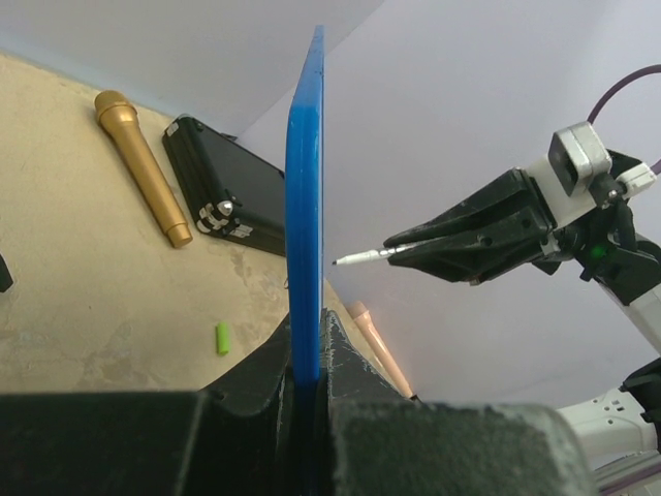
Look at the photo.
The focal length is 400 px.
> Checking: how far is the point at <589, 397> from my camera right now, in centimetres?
76.4 centimetres
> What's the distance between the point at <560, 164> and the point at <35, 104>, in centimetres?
55.0 centimetres
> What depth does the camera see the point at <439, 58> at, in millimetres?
841 millimetres
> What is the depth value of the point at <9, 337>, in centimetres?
28.9 centimetres
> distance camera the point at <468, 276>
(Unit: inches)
14.5 inches
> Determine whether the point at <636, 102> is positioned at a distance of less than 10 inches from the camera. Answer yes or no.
no
